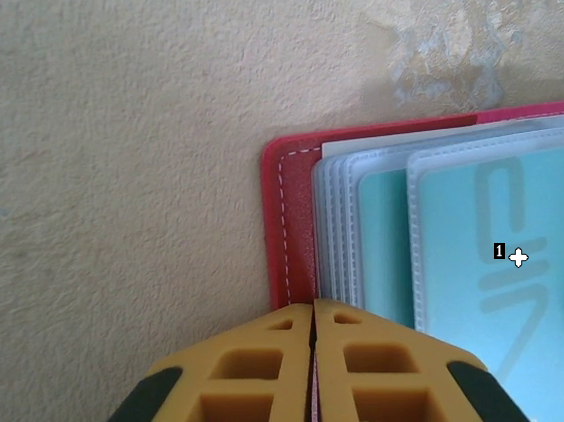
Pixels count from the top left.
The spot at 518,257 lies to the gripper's right.
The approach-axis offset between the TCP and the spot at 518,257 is 0.9 cm.
